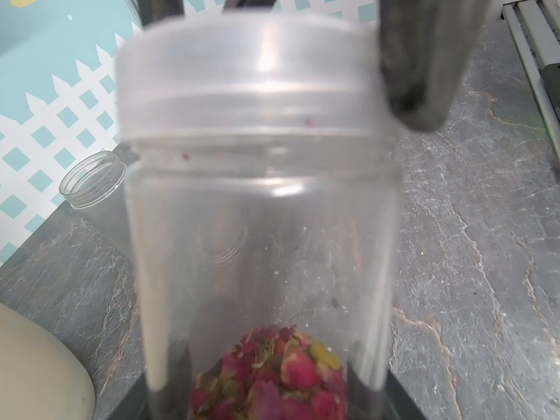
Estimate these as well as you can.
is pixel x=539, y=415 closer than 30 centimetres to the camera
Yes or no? Yes
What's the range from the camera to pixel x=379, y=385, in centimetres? 7.6 centimetres
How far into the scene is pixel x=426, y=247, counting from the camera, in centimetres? 25.8 centimetres
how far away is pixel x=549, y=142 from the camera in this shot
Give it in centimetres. 28.8 centimetres
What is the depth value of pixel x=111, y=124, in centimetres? 64.7 centimetres
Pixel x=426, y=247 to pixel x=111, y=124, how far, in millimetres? 686 millimetres
